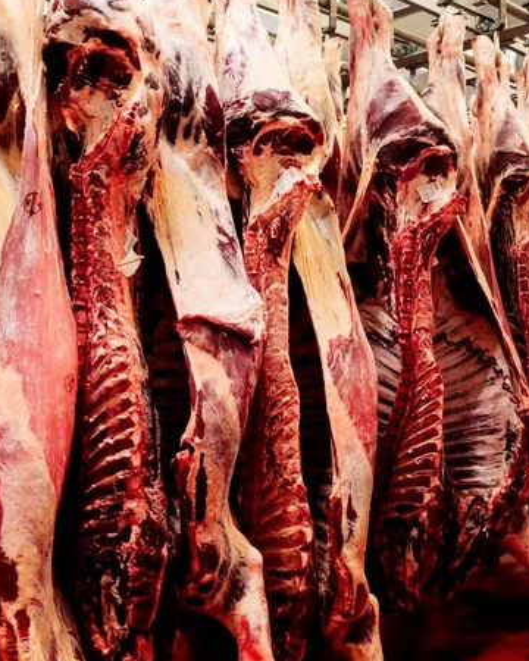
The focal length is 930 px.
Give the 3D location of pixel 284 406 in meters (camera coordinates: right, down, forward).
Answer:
(0.04, 0.16, 1.95)

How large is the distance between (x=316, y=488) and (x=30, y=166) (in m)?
1.05

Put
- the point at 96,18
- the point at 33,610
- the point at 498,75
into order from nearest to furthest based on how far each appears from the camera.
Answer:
the point at 33,610 < the point at 96,18 < the point at 498,75

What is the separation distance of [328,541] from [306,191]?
2.54ft

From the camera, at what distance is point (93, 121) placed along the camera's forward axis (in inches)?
68.9

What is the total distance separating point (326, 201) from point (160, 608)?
101 centimetres

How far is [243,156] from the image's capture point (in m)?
2.05

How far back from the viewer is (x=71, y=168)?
1747 mm

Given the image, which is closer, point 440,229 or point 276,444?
point 276,444

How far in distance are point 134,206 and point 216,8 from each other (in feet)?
2.43

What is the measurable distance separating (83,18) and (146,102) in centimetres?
19

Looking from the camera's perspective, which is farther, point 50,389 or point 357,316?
point 357,316

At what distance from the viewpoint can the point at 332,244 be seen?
2.22 metres

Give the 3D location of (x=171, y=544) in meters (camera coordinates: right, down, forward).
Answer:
(-0.18, 0.41, 1.77)

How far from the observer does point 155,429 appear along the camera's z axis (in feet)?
5.68

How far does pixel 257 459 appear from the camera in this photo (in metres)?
1.95

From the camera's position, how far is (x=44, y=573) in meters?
1.47

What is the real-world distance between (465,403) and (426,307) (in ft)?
1.41

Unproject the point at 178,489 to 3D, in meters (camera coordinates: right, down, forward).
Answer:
(-0.16, 0.30, 1.74)

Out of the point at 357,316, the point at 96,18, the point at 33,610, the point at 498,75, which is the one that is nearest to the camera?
the point at 33,610

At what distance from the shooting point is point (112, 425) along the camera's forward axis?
5.41 ft

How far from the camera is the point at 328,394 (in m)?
2.05

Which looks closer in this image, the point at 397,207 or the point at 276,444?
the point at 276,444
